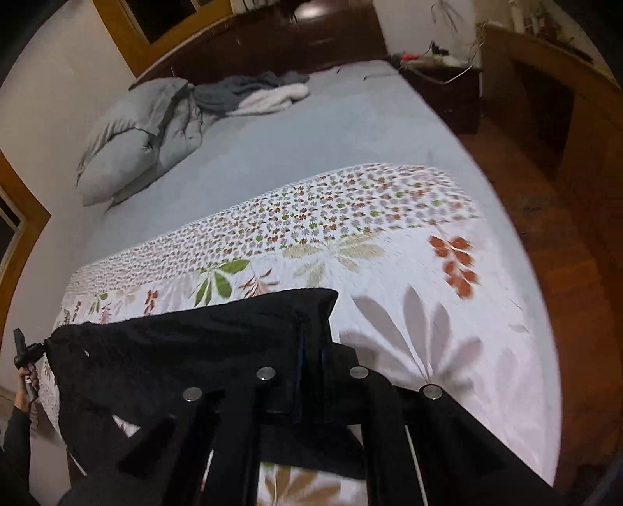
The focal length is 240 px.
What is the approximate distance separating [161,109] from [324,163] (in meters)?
0.870

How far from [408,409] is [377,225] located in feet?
0.996

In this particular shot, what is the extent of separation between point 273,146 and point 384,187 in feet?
1.280

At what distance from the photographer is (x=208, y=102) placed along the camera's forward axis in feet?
2.993

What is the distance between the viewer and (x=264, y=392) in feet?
0.234

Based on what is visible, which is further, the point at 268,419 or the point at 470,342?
the point at 470,342

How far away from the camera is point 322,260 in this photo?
342 mm

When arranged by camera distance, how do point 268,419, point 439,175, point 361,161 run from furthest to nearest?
point 361,161 > point 439,175 > point 268,419

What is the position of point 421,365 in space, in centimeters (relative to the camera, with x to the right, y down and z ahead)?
(11.9, 10.8, 22.2)

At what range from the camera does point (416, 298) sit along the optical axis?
266mm

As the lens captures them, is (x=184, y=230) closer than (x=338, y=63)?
Yes

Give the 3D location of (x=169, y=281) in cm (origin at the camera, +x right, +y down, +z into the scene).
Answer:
(-31.6, 3.7, 46.7)

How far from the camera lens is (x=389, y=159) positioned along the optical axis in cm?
42.2

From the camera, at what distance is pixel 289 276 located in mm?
348

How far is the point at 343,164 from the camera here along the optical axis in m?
0.458

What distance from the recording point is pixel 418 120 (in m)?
0.494

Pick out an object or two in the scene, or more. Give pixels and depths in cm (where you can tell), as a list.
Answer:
- nightstand (444,89): 88.9 cm
- pants (186,343)
- grey duvet (132,128): 68.5 cm

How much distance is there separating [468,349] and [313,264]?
0.777ft
